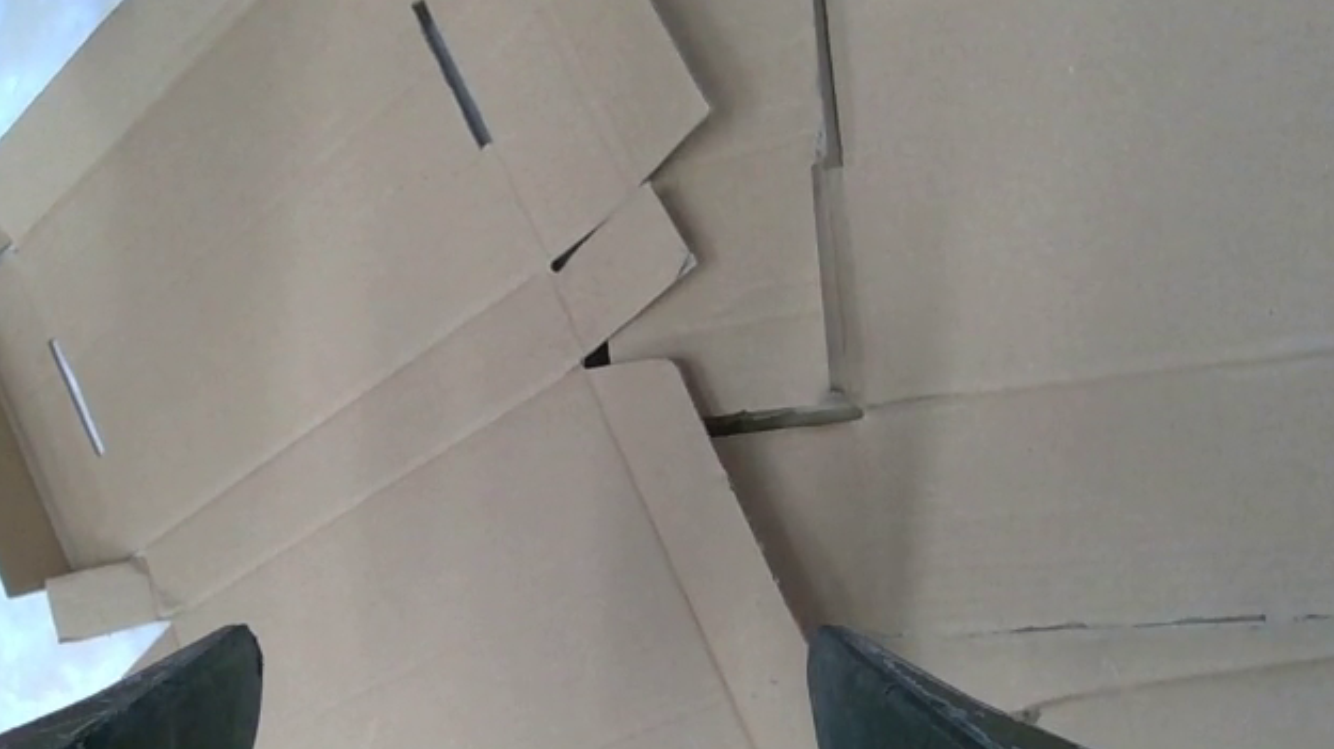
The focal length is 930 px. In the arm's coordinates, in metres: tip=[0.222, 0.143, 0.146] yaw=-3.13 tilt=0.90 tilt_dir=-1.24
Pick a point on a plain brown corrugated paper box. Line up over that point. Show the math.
Plain brown corrugated paper box: pixel (415, 496)
Going straight down, the gripper lands at: (681, 578)
Error right in the picture ≈ -0.094 m
Error up in the picture ≈ 0.021 m
Picture right, in the arm's axes = (cos(yaw), sin(yaw)) = (cos(-3.13), sin(-3.13)) = (-1.000, -0.012)
Picture up, in the arm's axes = (-sin(yaw), cos(yaw)) = (0.012, -1.000)
Move = error right × picture right + error up × picture up = -0.094 × (-1.000, -0.012) + 0.021 × (0.012, -1.000) = (0.094, -0.020) m
New position = tip + move = (0.222, 0.143) + (0.094, -0.020) = (0.316, 0.123) m
Distance to move = √(0.094² + (-0.020)²) = 0.096 m
Lined up already (within 0.02 m)? 0.096 ≥ 0.02, so no
